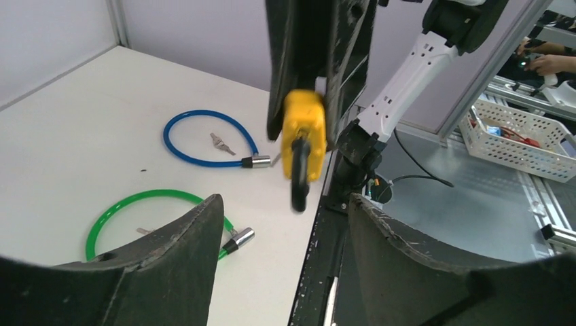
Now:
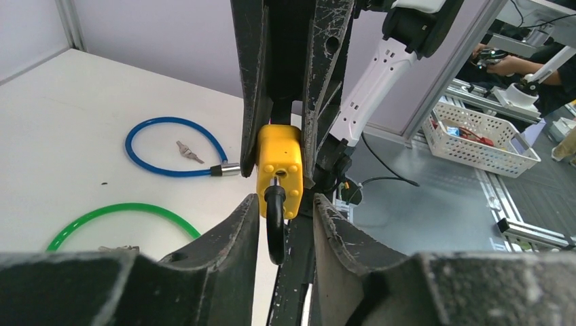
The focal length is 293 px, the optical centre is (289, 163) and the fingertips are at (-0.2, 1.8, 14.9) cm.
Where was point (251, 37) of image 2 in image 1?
[280, 8]
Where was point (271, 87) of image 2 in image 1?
[297, 62]
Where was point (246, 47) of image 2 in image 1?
[275, 17]
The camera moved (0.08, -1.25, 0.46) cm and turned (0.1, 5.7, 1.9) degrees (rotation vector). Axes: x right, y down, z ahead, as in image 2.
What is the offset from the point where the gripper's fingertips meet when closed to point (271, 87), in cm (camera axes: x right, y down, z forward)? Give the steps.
Match in image 1: (297, 62)
Lens distortion: too large to triangulate
Estimated depth ≈ 17.5 cm
Right of the camera = (x − centre x) × depth / focal length = (271 − 289) × 17.5 / 293 = -1.1 cm
Down from the camera = (y − centre y) × depth / focal length = (87 − 163) × 17.5 / 293 = -4.5 cm
From the fingertips = (right, down, depth) − fingertips = (-1.1, -4.5, 17.5) − (-0.2, 1.8, 14.9) = (-0.9, -6.3, 2.6) cm
Between the fingers? no
